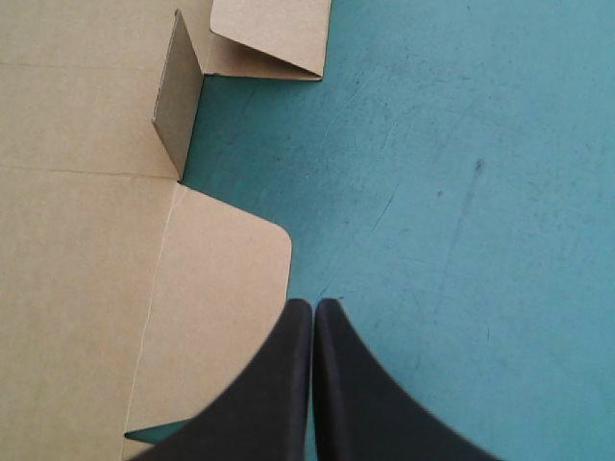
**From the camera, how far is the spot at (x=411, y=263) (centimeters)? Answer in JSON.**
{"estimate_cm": 34.4}

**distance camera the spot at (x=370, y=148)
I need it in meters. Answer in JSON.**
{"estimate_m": 0.376}

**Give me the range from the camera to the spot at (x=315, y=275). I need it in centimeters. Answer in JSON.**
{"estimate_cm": 34.8}

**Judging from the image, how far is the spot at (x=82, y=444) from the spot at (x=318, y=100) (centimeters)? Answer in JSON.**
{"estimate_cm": 30.6}

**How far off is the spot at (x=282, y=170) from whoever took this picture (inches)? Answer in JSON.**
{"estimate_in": 14.9}

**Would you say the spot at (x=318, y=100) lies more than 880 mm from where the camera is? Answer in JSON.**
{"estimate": false}

